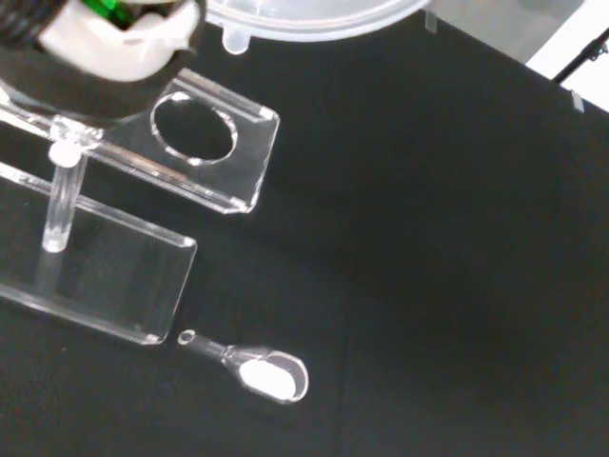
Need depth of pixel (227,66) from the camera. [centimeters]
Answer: 61.1 centimeters.
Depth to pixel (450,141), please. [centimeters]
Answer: 72.3 centimeters.
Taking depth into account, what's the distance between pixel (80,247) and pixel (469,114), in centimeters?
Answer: 53.3 centimeters.
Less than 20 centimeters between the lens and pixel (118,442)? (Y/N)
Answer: N.
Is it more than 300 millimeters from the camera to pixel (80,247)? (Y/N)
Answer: Y.
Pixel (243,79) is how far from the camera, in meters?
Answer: 0.611 meters.
